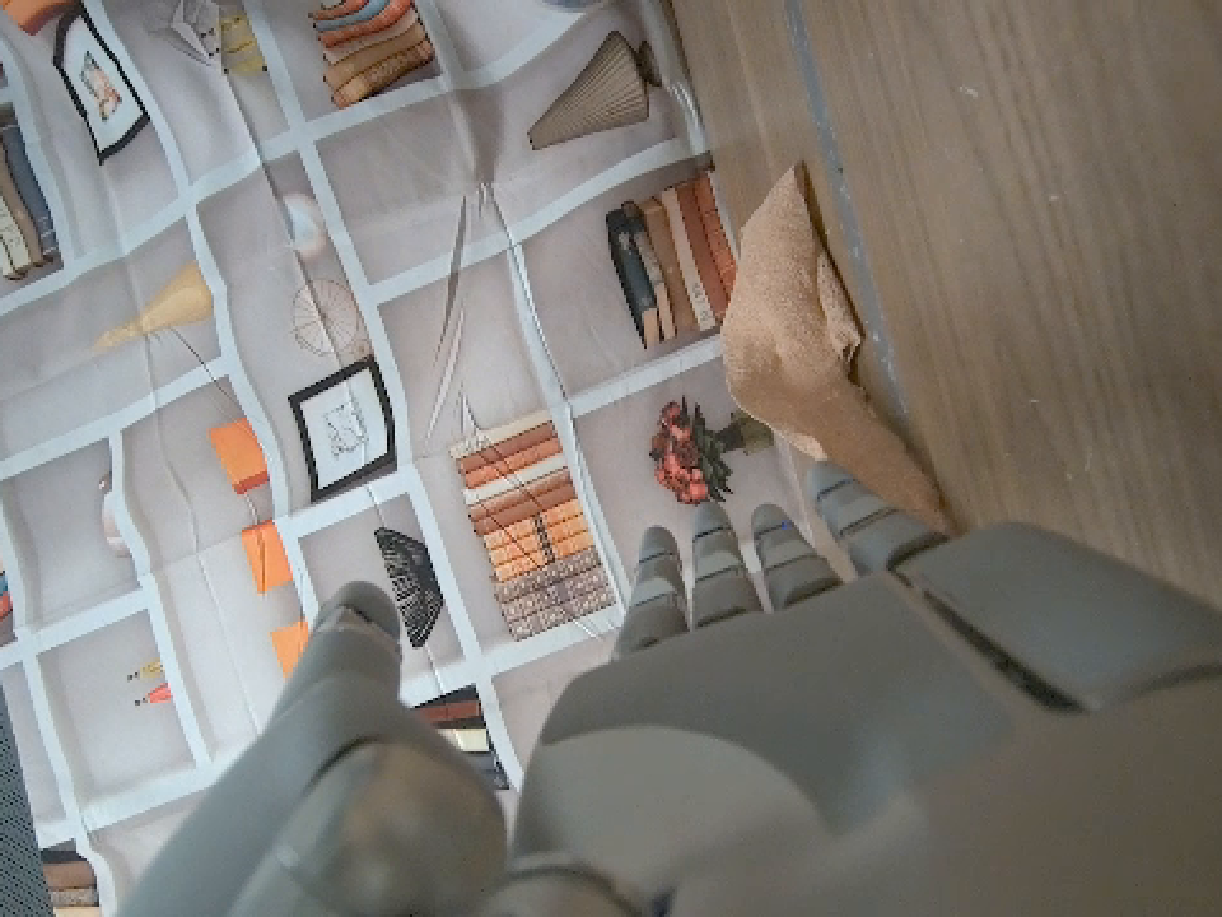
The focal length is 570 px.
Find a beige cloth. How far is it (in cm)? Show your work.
Position in the image: (793, 340)
Edges: (742, 405), (852, 358)
Size in pixels = √((852 − 742)² + (405 − 358)²) = 120 px
Actual size ≈ 6.0 cm
Depth = focal length × actual size / size in pixels = 570 × 6.0 / 120 = 28.5 cm
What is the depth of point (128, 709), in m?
0.58
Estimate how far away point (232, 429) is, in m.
0.56
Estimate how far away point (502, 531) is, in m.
0.54
